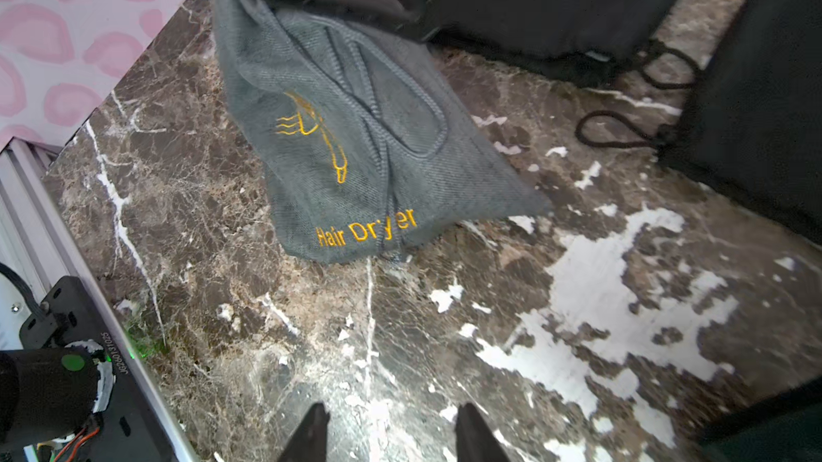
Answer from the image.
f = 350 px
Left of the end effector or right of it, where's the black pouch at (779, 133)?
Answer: right
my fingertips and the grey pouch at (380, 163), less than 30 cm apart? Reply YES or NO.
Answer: YES
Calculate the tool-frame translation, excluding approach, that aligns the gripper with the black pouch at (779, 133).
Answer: Move the gripper 21.9 cm right and 4.3 cm up.
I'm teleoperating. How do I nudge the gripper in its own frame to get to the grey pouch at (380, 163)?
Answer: In the tool frame, the offset from the fingertips to the grey pouch at (380, 163) is 0.6 cm left, 3.1 cm up and 12.1 cm forward.
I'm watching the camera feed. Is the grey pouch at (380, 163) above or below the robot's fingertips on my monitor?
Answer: In the photo, the grey pouch at (380, 163) is above the robot's fingertips.
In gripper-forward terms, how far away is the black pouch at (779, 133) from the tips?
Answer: Something like 13.5 cm.
